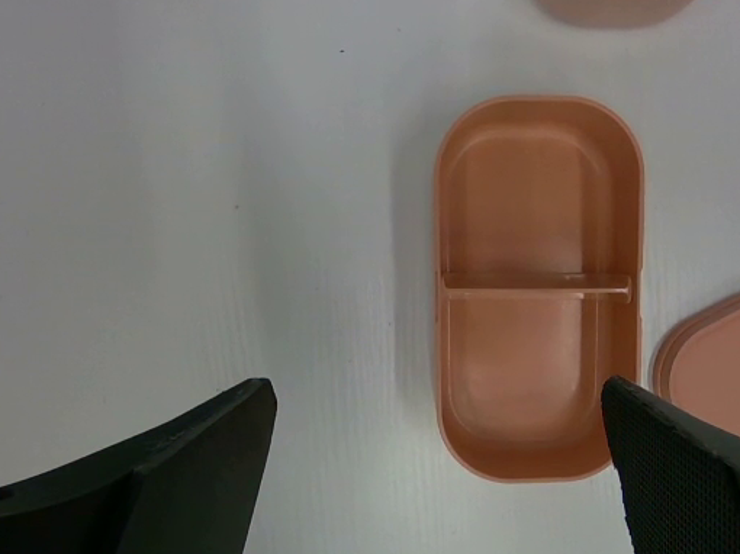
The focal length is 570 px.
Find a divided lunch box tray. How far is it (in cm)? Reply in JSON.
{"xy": [536, 173], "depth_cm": 30.8}
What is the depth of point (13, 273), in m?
0.303
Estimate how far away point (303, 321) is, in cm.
31.3
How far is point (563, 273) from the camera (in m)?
0.314
